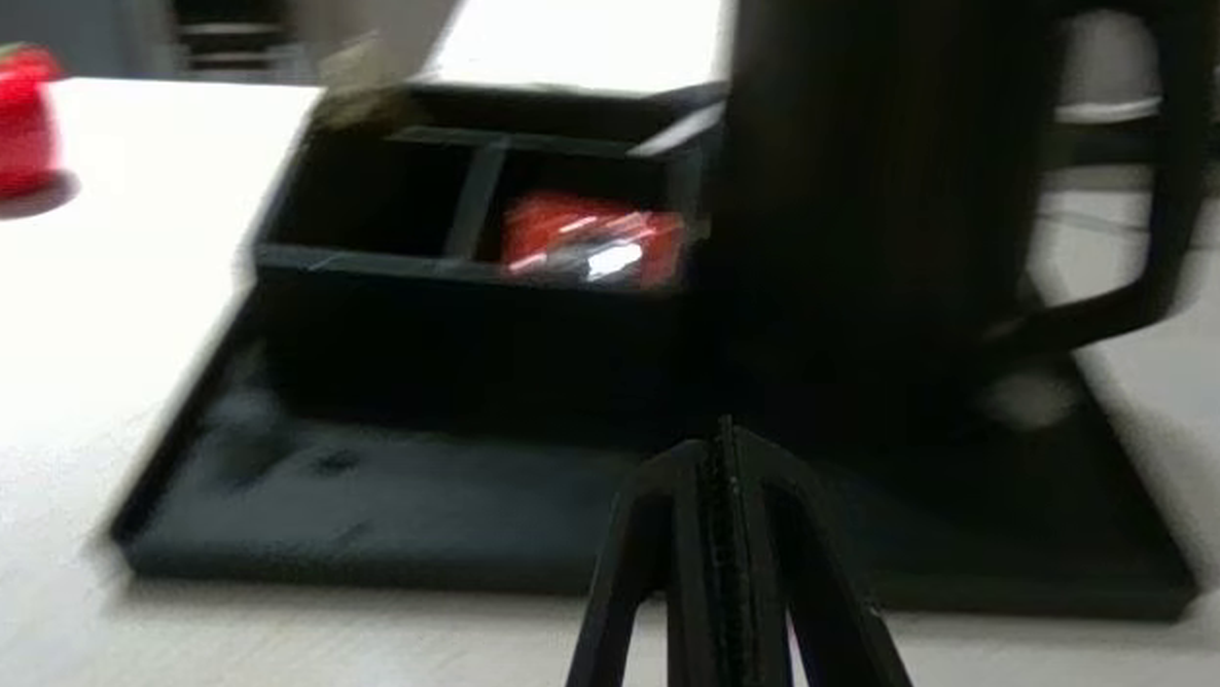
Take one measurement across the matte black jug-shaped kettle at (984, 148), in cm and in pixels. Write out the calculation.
True span ≈ 15.5 cm
Edges: (724, 116), (1206, 177)
Apparent span = √((1206 − 724)² + (177 − 116)²) = 486 px
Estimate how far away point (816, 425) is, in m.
0.467
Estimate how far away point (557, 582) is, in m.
0.378
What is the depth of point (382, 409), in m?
0.447
